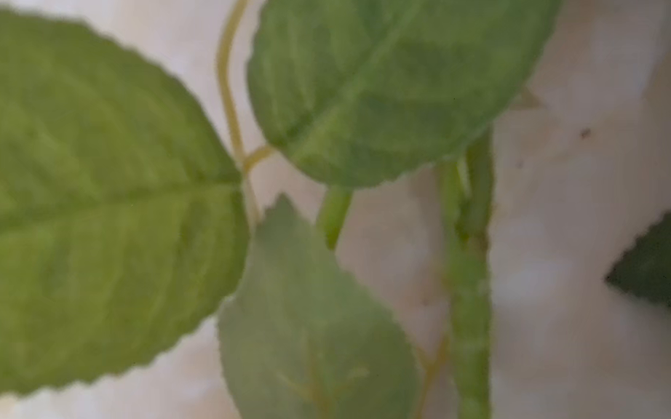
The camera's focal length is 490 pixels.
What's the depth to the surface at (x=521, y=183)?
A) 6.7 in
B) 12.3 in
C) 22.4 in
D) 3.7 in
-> D
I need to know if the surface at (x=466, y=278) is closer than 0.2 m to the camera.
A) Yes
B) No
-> A
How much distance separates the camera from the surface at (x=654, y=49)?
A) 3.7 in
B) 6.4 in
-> A
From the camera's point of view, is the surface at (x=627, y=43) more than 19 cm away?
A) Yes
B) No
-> B
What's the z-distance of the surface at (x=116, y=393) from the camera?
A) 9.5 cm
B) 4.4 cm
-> A
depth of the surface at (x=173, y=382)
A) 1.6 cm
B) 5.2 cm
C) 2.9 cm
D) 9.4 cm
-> D
